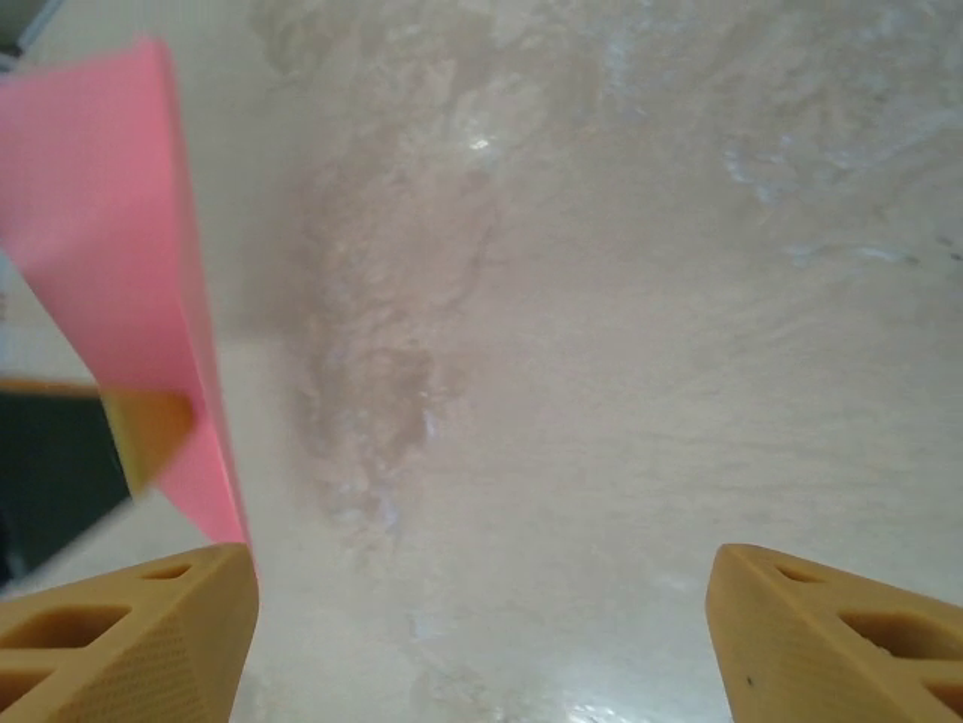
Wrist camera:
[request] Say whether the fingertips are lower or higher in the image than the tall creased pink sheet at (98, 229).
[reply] Lower.
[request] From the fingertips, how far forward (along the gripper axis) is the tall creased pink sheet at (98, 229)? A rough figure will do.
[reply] Around 13 cm.
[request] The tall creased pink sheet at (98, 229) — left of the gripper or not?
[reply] Yep.
